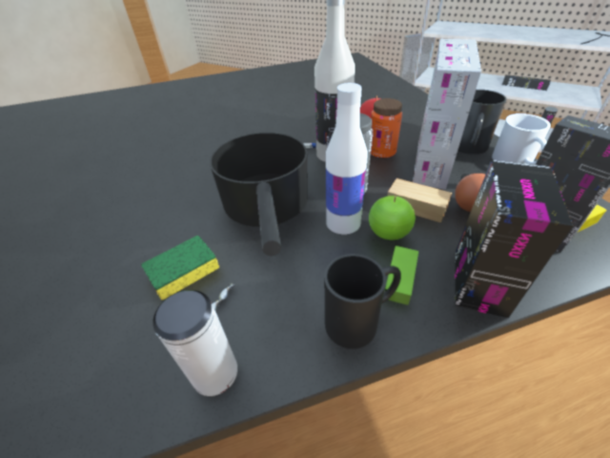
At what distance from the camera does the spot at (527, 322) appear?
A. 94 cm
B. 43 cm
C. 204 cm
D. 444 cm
B. 43 cm
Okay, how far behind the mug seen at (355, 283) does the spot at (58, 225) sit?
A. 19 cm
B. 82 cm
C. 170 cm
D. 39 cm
A. 19 cm
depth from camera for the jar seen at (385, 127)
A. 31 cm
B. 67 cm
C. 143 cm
B. 67 cm
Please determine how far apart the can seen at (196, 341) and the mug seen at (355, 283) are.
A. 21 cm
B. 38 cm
A. 21 cm
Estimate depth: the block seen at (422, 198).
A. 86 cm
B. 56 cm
B. 56 cm
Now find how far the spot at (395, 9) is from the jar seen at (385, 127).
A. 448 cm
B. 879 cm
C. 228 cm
C. 228 cm
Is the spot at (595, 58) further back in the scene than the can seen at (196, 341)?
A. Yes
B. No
A. Yes
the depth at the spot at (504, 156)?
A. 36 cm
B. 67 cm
B. 67 cm
